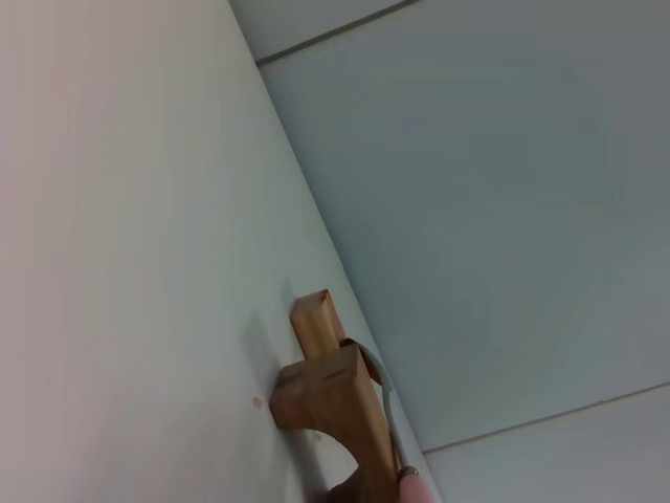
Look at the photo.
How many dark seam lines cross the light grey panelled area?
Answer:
There are two dark seam lines.
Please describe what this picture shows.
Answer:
The picture shows brown wooden pieces, one with a curved cutout, on a pale surface beside a light grey panelled area, with a thin curved grey object and a bit of pink near the bottom edge.
Estimate the camera's range to the blocks seen at column 335, row 390. Report lengths in mm.
Answer:
The camera is 187 mm from the blocks seen at column 335, row 390.
Give the depth of the spot at pixel column 280, row 303 relative to the camera. Report lengths in mm.
Answer:
Somewhere near 254 mm.
How far would I have to move to get from the blocks seen at column 335, row 390 to the spot at pixel column 266, row 188 in a straight line, in mm?
Answer:
Around 147 mm.
